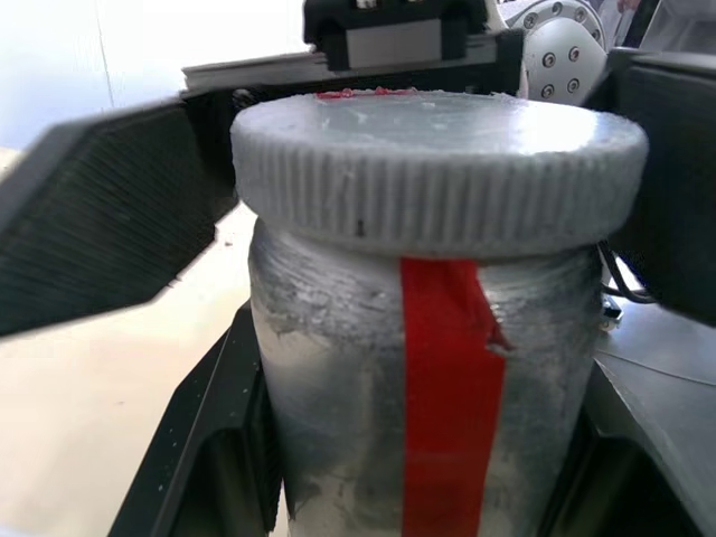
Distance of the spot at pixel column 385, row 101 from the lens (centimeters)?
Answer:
7.0 centimeters.
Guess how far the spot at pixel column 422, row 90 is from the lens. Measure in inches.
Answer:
I'd estimate 3.3 inches.
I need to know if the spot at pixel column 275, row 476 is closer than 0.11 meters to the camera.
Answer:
Yep
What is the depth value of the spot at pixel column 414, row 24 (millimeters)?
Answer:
Approximately 78 millimeters.
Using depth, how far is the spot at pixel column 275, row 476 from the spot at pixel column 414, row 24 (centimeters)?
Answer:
Somewhere around 8.0 centimeters.
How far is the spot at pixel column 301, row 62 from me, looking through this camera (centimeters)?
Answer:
It's roughly 8.8 centimeters from the lens.
